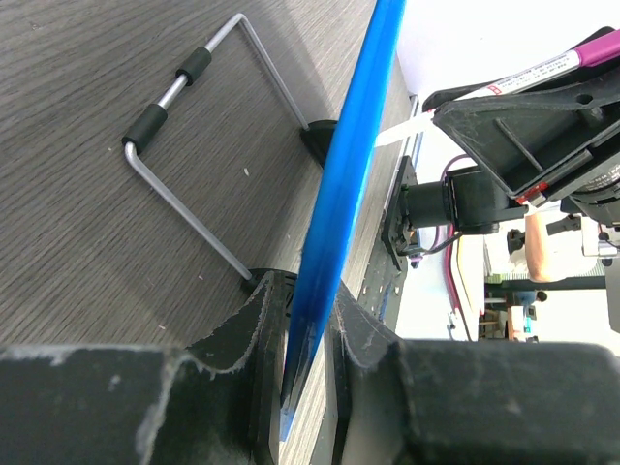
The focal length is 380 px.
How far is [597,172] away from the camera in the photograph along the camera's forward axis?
230mm

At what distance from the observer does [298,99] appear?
0.32 m

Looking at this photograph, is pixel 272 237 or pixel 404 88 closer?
pixel 272 237

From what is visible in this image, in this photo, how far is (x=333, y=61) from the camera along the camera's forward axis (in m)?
0.40

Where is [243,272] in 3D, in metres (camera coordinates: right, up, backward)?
(-0.041, -0.023, -0.234)

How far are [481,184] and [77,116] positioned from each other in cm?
43.4

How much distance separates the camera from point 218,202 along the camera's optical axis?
223 millimetres

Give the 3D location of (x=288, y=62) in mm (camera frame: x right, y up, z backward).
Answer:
(-19, 142, -313)

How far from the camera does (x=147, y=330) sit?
0.570 feet

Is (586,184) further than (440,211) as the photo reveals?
No

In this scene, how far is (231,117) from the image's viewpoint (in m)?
0.24

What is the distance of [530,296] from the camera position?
4264 millimetres

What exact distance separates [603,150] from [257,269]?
8.71 inches

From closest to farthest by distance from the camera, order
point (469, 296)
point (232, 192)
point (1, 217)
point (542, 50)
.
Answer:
1. point (1, 217)
2. point (232, 192)
3. point (542, 50)
4. point (469, 296)

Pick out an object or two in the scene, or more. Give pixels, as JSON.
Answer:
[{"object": "wire stand", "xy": [147, 127]}]

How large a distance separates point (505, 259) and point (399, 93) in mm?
1022

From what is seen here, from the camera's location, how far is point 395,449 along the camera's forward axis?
1.59 inches

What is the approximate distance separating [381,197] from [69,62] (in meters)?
0.38
